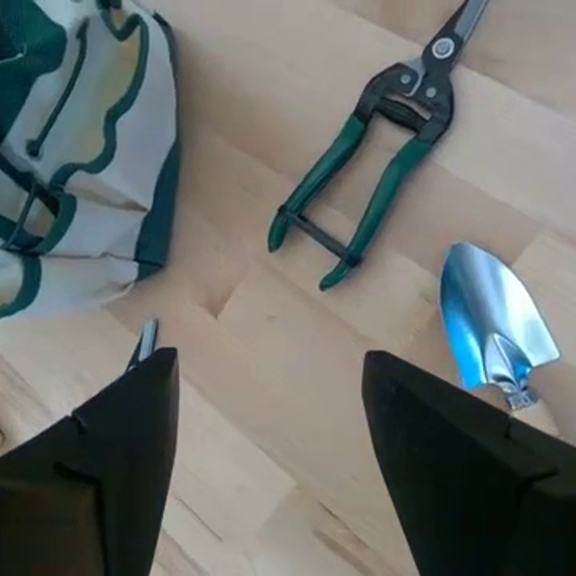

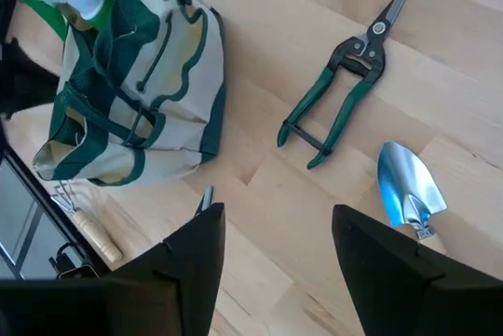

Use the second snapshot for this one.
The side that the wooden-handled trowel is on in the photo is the right.
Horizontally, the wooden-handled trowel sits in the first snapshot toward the right.
